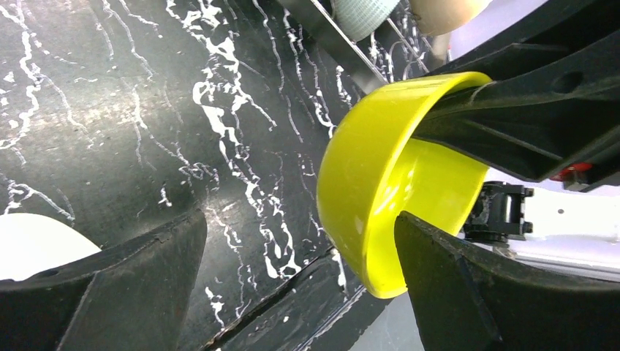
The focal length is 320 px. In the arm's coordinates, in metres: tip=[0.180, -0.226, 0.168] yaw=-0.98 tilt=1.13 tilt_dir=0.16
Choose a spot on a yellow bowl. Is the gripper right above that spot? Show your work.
Yellow bowl: pixel (388, 173)
Going straight down, the gripper lands at: (299, 216)
Offset right in the picture: about -0.004 m
Offset up in the picture: about 0.016 m
Picture right, in the arm's axes = (cos(yaw), sin(yaw)) = (cos(-0.98), sin(-0.98)) = (0.557, -0.830)
Picture up, in the arm's axes = (-sin(yaw), cos(yaw)) = (0.830, 0.557)
Move = offset right * picture right + offset up * picture up = -0.004 * (0.557, -0.830) + 0.016 * (0.830, 0.557) = (0.011, 0.012) m
New position = tip + move = (0.180, -0.226) + (0.011, 0.012) = (0.191, -0.214) m
Distance to move = sqrt(0.011^2 + 0.012^2) = 0.016 m
Lined up (within 0.02 m)? 0.016 < 0.02, so yes
